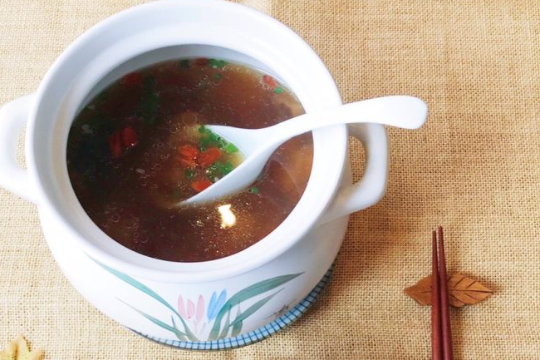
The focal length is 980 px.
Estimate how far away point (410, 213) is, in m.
0.655
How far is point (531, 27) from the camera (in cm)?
70.4
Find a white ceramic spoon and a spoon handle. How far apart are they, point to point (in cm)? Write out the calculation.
White ceramic spoon: at (300, 125), depth ~ 51.2 cm
Spoon handle: at (356, 114), depth ~ 49.1 cm
Gap in the image plane ~ 2.7 cm
Depth gap = 51.2 - 49.1 = 2.1 cm
Total distance = sqrt(gap in the image plane**2 + depth gap**2) = sqrt(2.7**2 + 2.1**2) = 3.4 cm
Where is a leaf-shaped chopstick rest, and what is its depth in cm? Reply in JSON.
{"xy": [455, 291], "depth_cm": 62.8}
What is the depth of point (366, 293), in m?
0.636
